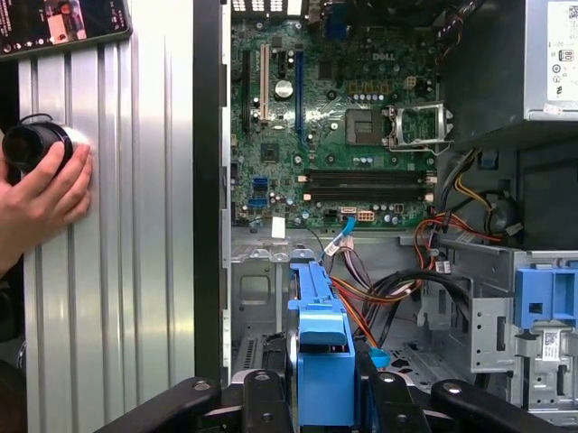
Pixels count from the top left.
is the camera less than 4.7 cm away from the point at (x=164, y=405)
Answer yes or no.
no
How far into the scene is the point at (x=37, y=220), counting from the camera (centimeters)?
about 38.7 cm
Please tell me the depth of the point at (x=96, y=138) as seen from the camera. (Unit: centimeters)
about 42.8 cm
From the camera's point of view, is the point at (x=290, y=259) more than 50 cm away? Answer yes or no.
no
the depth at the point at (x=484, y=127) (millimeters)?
about 342 mm
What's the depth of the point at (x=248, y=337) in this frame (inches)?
about 16.7 in
